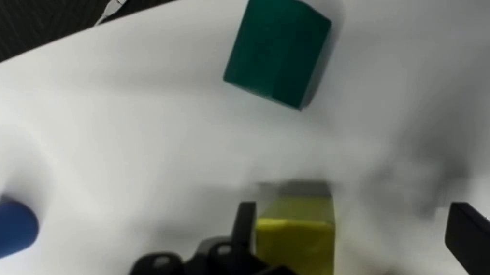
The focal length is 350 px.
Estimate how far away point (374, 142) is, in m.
0.18
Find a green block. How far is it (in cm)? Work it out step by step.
Position in the image: (283, 30)
Endpoints: (237, 33), (316, 61)
Span in pixels = sqrt((316 - 237)**2 + (61 - 33)**2) = 84 px
Actual span ~ 3.8 cm
Distance = focal length * actual span / span in pixels = 350 * 3.8 / 84 = 15.8 cm
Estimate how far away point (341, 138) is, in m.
0.18
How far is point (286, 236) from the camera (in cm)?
13.6
